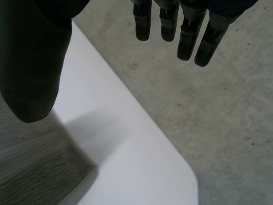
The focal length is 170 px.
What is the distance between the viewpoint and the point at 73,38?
0.541 metres

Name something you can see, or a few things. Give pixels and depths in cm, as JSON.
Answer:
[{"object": "rough grey backdrop wall", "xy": [221, 128], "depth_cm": 53.4}]

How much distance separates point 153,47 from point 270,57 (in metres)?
0.332

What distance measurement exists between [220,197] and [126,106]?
1.512ft

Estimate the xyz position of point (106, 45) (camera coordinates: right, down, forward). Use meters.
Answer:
(-0.103, -0.199, 0.605)

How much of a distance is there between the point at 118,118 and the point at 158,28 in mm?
312

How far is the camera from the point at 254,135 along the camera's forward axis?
0.507 meters

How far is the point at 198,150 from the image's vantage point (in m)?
0.574

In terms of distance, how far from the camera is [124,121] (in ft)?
1.498

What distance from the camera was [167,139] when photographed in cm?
59.2

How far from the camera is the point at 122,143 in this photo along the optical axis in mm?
396

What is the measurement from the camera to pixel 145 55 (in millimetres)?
566

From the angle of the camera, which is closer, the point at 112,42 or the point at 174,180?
the point at 174,180

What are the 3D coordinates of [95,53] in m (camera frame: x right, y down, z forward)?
(-0.142, -0.169, 0.594)

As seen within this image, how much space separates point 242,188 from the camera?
55.1 cm

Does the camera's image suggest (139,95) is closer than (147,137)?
No

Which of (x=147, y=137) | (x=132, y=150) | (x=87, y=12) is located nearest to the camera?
(x=132, y=150)

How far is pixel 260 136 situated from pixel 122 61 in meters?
0.499
